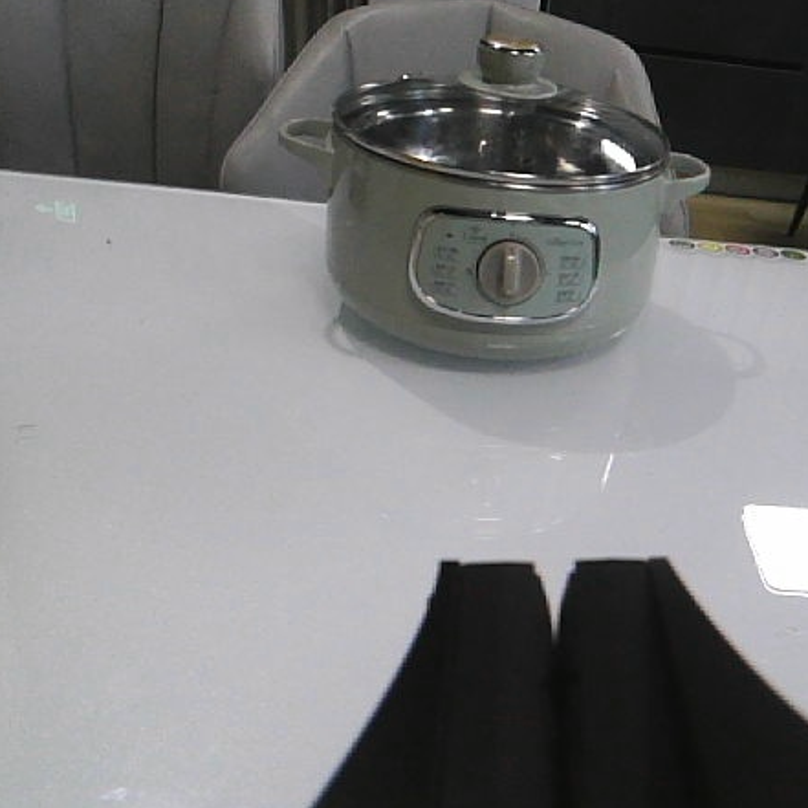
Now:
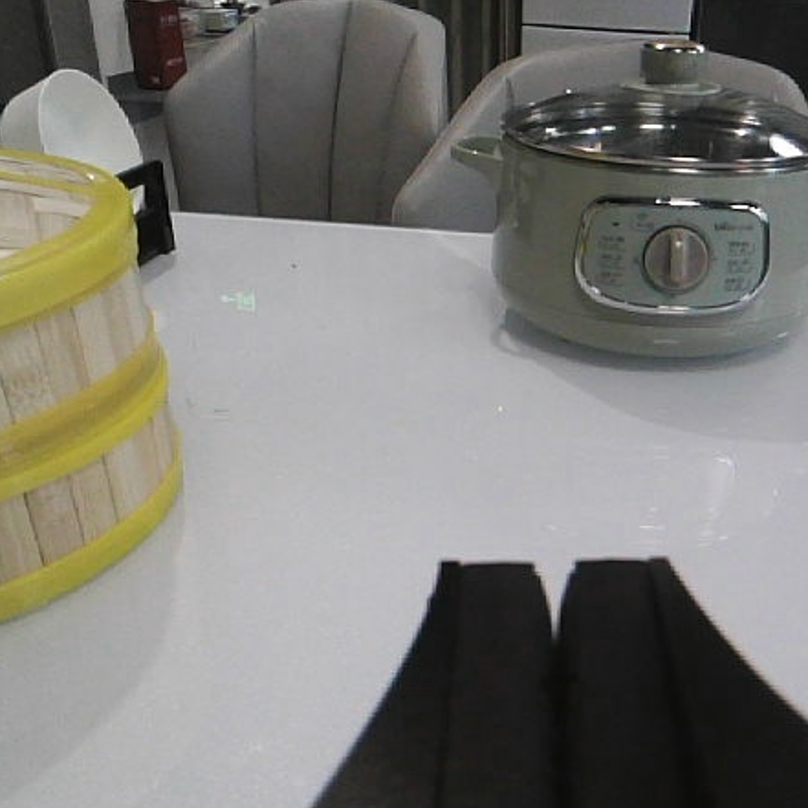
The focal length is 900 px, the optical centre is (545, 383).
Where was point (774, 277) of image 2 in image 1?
[602, 288]
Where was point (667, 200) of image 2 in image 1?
[502, 214]
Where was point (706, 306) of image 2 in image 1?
[538, 317]
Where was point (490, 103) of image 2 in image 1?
[328, 55]
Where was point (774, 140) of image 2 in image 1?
[607, 145]
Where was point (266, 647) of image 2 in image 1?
[77, 712]
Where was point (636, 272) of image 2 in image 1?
[470, 283]
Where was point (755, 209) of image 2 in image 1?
[586, 225]
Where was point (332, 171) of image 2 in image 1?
[157, 101]
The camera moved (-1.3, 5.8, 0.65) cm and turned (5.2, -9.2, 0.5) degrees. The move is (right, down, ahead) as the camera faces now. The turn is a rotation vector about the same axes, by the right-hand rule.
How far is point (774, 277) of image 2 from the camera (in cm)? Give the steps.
Same point in image 1: (602, 288)
Lens distortion: small
Corrected for the turn = (602, 288) rotated by (-5.2, 9.2, -0.5) degrees = (749, 368)
Parallax in y = 368 - 277 = 91 px
Pixels from centre = 368 - 383 = -15 px
Depth = (focal length * move down - pixels from centre * move ahead) / parallax = (900 * 5.8 - (-15) * 0.65) / 91 = (5220 - (-9.75)) / 91 = 5229.75 / 91 = 57.5 cm
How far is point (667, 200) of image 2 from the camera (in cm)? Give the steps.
Same point in image 1: (502, 214)
Lens distortion: small
Corrected for the turn = (502, 214) rotated by (-5.2, 9.2, -0.5) degrees = (646, 297)
Parallax in y = 297 - 200 = 97 px
Pixels from centre = 297 - 383 = -86 px
Depth = (focal length * move down - pixels from centre * move ahead) / parallax = (900 * 5.8 - (-86) * 0.65) / 97 = (5220 - (-55.9)) / 97 = 5275.9 / 97 = 54.4 cm
